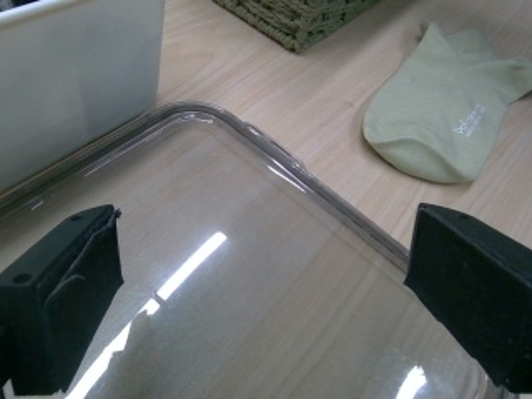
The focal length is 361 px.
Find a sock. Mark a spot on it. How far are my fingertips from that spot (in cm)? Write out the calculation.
Where the fingertips would meet: pixel (262, 219), depth ≈ 11.2 cm
Sock: pixel (450, 117), depth ≈ 23.5 cm
Ahead = object depth − fingertip depth = 23.5 − 11.2 = 12.3 cm
Right of the fingertips ≈ 13.5 cm
Down from the fingertips ≈ -6.0 cm
Total distance = √(ahead² + right² + down²) = √(12.3² + 13.5² + (-6.0)²) = 19.2 cm
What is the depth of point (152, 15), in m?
0.15
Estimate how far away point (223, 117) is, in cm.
20.0
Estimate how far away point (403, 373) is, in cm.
14.0
